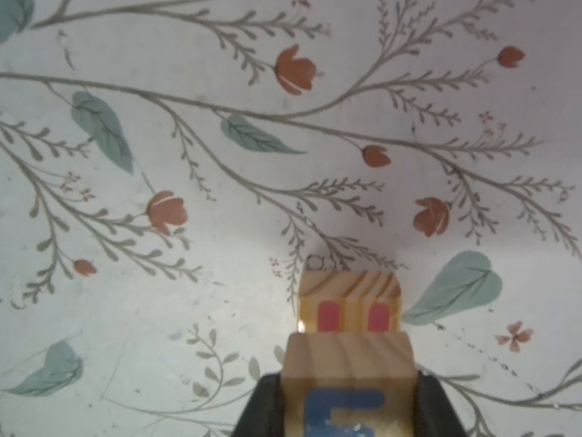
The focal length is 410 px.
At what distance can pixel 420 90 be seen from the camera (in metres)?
0.10

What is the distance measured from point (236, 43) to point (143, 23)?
0.02 m

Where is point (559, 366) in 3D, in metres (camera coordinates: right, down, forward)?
(0.090, 0.046, 0.131)

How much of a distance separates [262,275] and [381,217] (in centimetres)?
4.0

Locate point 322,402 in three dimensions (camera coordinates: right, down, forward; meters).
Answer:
(0.008, 0.036, 0.092)

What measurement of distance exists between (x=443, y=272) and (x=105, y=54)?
11.1 centimetres

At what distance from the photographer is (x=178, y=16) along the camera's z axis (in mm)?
105

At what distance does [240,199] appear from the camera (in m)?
0.12

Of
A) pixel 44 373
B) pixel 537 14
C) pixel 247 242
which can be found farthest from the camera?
pixel 44 373

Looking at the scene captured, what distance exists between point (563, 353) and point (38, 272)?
0.548ft

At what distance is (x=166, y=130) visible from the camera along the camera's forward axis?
11.6cm

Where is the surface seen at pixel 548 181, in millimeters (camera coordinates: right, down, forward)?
(76, -10, 110)

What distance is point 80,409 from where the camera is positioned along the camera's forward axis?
15.3 cm

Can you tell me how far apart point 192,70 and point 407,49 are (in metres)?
0.06

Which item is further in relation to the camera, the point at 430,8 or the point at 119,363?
the point at 119,363

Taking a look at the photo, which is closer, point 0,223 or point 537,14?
point 537,14

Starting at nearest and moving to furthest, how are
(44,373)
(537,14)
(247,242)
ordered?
(537,14)
(247,242)
(44,373)

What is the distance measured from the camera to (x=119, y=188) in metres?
0.12

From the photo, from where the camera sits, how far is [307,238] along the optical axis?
12.4 cm

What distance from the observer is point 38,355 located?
0.15 metres

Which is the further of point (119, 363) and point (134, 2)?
point (119, 363)

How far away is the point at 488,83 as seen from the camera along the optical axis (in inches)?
4.01
